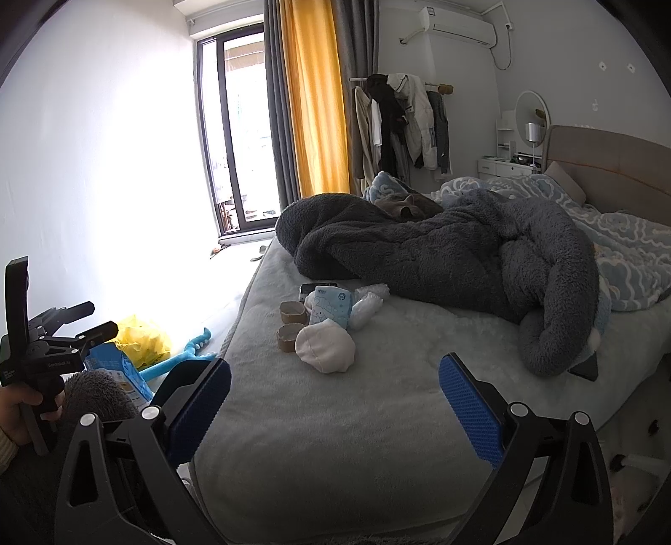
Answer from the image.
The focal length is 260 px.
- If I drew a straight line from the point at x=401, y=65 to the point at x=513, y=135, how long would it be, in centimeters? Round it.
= 126
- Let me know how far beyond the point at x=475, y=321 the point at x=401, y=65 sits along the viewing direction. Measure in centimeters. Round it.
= 136
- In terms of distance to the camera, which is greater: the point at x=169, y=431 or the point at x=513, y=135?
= point at x=513, y=135
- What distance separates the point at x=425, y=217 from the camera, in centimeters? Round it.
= 68
